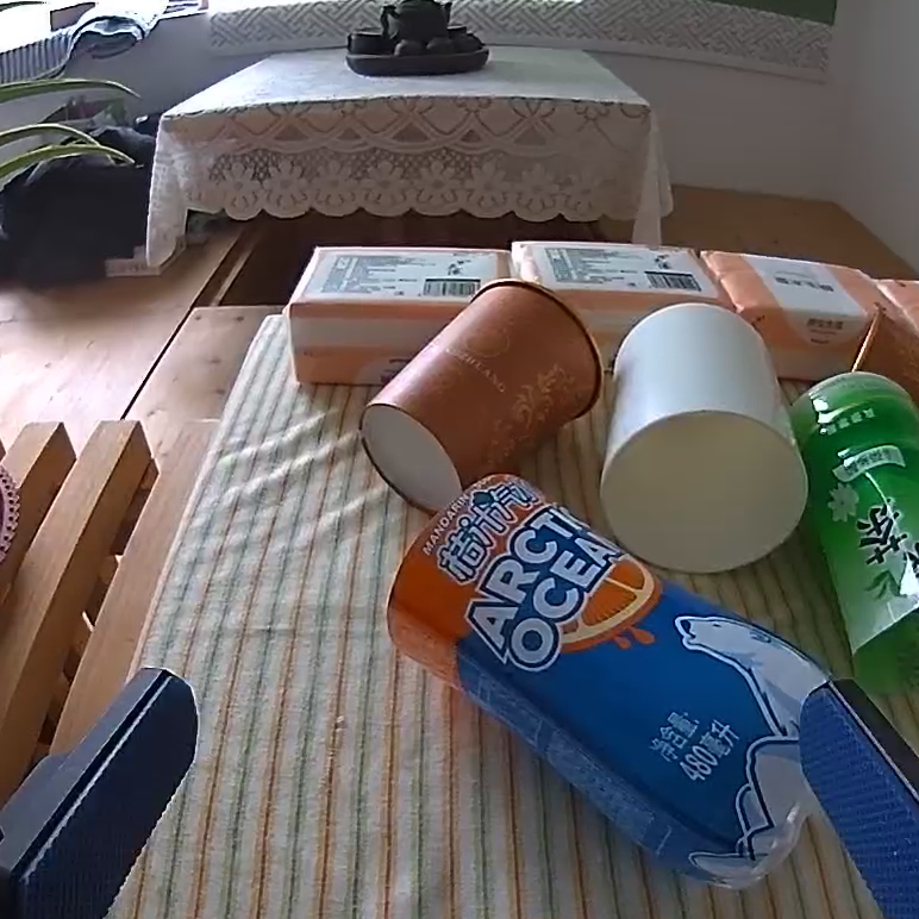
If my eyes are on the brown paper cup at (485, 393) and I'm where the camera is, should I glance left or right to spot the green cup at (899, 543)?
Right
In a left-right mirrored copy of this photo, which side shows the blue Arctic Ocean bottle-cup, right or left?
Left
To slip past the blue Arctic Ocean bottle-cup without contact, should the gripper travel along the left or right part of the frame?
Left
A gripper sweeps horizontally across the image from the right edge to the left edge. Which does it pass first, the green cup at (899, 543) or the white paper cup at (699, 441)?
The green cup
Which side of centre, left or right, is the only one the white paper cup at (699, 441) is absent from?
Left
